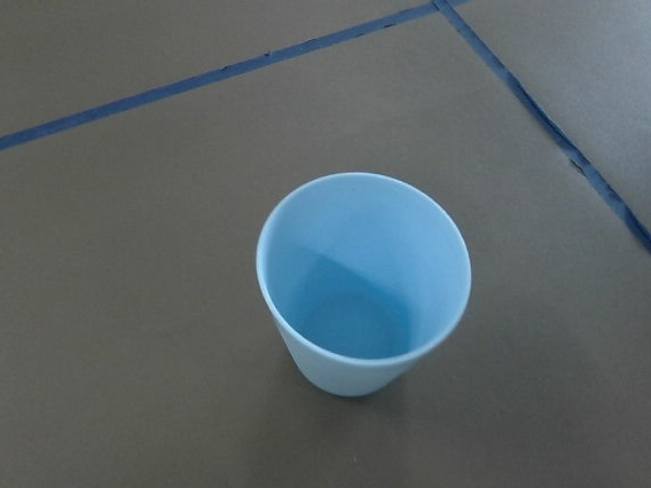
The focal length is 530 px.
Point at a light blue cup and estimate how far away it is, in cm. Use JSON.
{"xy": [363, 260], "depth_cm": 24.1}
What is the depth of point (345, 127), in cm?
33.1
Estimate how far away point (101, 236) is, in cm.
28.4
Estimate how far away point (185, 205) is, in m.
0.30
